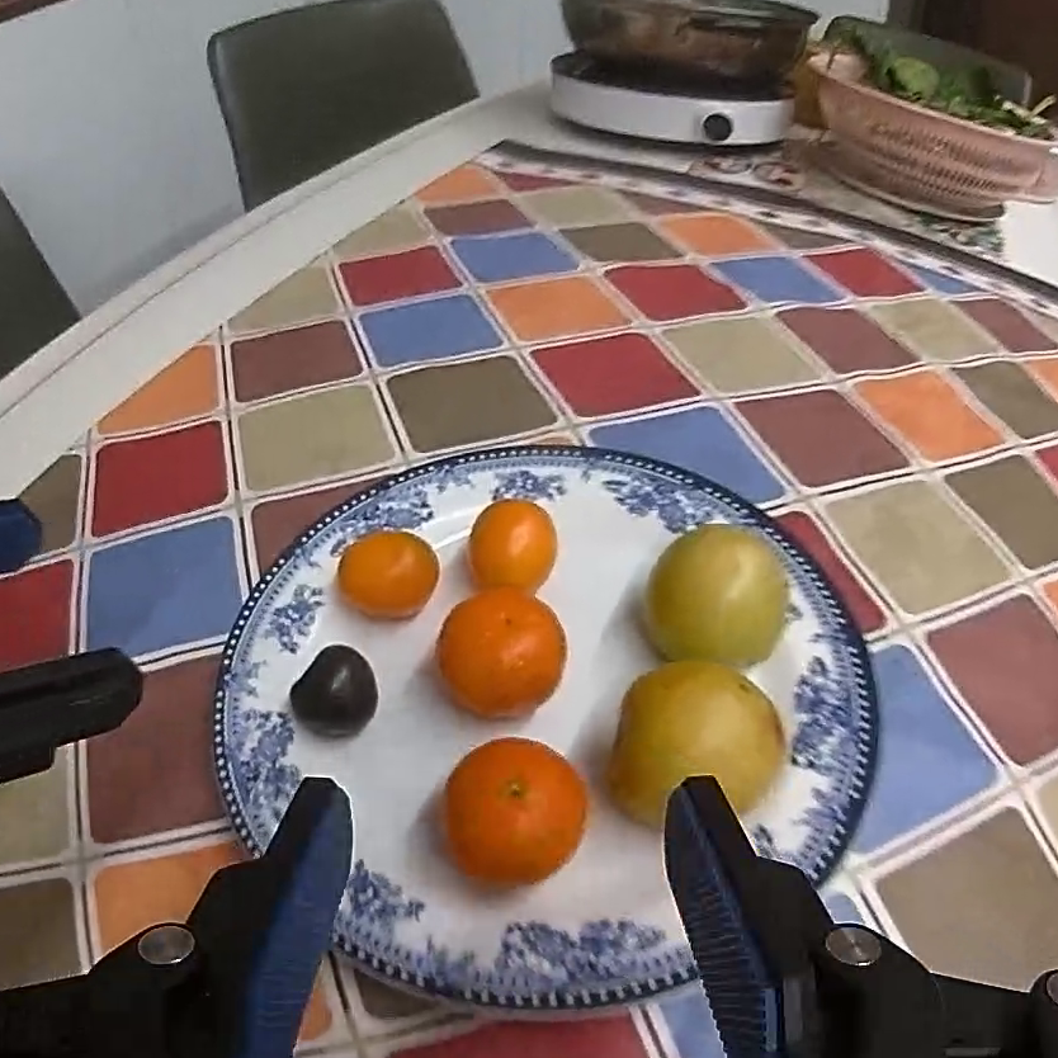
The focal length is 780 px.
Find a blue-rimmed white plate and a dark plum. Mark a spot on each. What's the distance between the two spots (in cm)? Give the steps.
Blue-rimmed white plate: pixel (265, 641), depth: about 26.1 cm
Dark plum: pixel (336, 686), depth: about 23.5 cm
Difference in the image plane: about 3.3 cm
Depth difference = 26.1 - 23.5 = 2.6 cm
Distance = sqrt(difference in the image plane^2 + depth difference^2) = sqrt(3.3^2 + 2.6^2) = 4.2 cm
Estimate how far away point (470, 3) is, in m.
1.339
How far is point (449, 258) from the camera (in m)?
0.479
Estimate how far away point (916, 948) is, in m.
0.193
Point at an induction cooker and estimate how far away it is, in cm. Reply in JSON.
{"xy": [675, 69], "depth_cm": 58.3}
